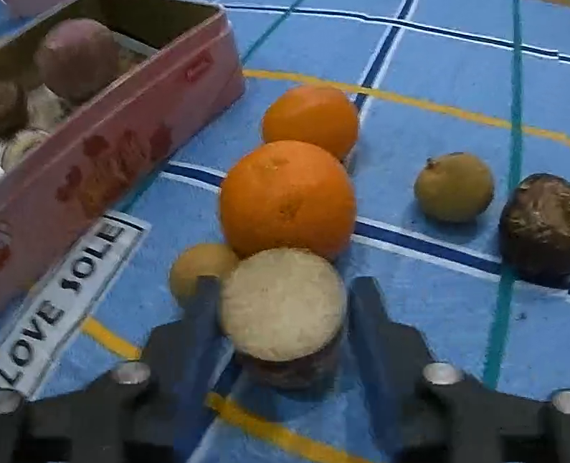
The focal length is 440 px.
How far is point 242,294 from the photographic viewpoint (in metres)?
0.115

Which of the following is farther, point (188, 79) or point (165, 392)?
point (188, 79)

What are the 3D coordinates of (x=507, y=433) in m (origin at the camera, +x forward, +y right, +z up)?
(0.069, 0.041, -0.039)

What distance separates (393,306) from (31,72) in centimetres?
27.7

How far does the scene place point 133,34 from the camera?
10.56 inches

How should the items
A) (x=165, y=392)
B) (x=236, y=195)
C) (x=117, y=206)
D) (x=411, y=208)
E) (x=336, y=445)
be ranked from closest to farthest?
(x=165, y=392), (x=336, y=445), (x=236, y=195), (x=411, y=208), (x=117, y=206)

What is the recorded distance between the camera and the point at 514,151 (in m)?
0.174

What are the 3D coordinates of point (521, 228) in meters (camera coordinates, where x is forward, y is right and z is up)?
(0.133, 0.079, -0.001)

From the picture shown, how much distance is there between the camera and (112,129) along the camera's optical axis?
0.558 ft

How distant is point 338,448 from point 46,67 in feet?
0.782

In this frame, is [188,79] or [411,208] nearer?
[411,208]

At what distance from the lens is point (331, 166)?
0.142m

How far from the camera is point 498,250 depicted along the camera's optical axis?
5.84 inches

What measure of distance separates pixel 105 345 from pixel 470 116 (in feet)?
0.606

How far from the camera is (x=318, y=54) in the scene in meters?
0.239

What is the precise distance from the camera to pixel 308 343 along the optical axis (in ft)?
0.353

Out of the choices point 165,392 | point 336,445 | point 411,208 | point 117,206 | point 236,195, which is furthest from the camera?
point 117,206

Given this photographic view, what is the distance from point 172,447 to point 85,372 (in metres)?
0.086

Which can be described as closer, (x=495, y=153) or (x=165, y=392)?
(x=165, y=392)

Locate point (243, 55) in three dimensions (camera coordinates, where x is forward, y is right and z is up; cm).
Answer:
(25.0, -2.5, 10.6)

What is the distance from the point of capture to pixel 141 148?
18.7 cm

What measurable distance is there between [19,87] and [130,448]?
25.2 centimetres

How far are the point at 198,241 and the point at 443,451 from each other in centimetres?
12.3
